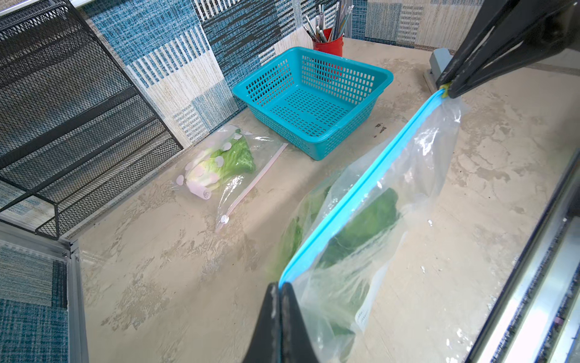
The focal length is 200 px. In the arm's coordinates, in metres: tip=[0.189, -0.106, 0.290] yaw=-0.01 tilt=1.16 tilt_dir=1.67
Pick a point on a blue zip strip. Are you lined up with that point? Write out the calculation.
Blue zip strip: at (297, 265)
Where the gripper would land if lowered vertically: (326, 331)
Error right in the image ≈ 0.010 m (measured parallel to the ground, though from here the point appears left of the landing spot)
Error up in the image ≈ 0.008 m
Image right, in the arm's axes = (cos(yaw), sin(yaw)) = (cos(-0.01), sin(-0.01)) = (1.000, -0.010)
Image up, in the arm's axes = (-sin(yaw), cos(yaw)) = (0.010, 1.000)
Move = error right · image right + error up · image up = 0.010 · (1.000, -0.010) + 0.008 · (0.010, 1.000) = (0.010, 0.008) m
New position = tip + move = (0.189, -0.106) + (0.010, 0.008) = (0.199, -0.098) m
Distance to move = √(0.010² + 0.008²) = 0.013 m
Lined up (within 0.02 m)? 0.013 < 0.02, so yes
